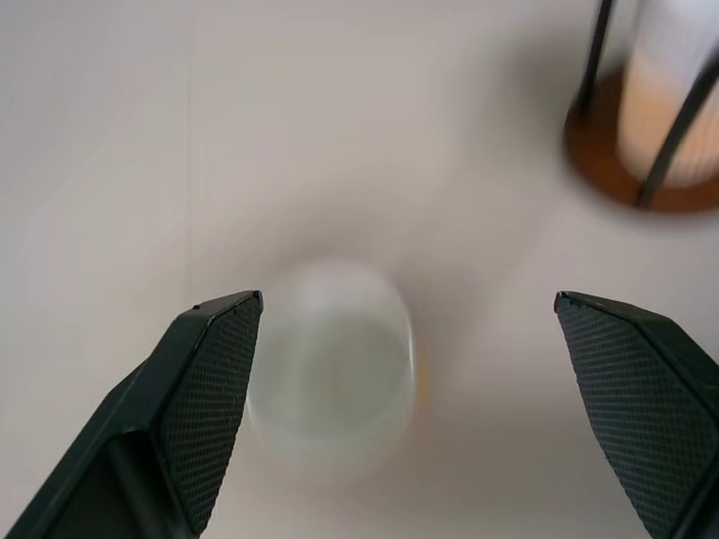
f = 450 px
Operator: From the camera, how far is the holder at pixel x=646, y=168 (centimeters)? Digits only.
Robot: 23.4
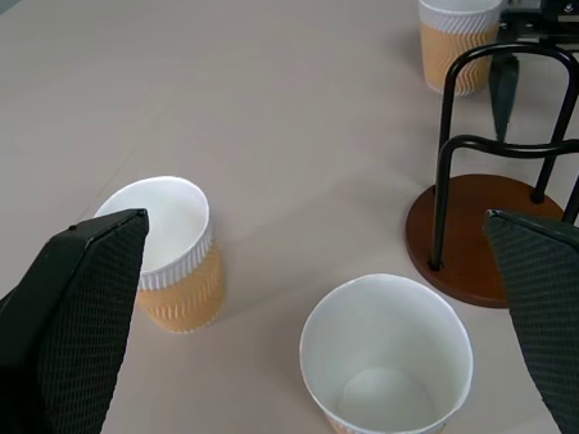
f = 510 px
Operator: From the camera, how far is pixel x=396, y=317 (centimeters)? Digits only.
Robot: 25.8
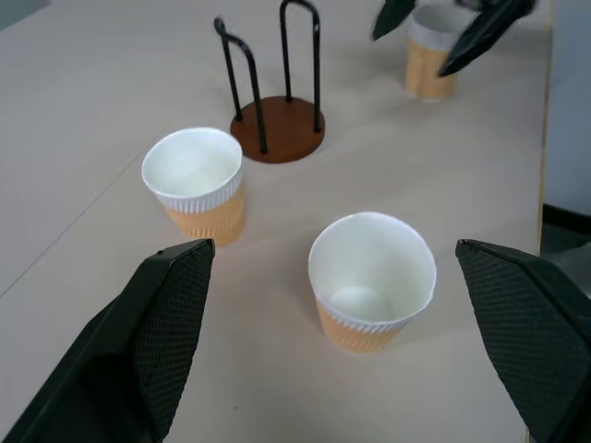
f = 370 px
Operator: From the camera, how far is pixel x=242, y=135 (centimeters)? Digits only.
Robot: 40.6
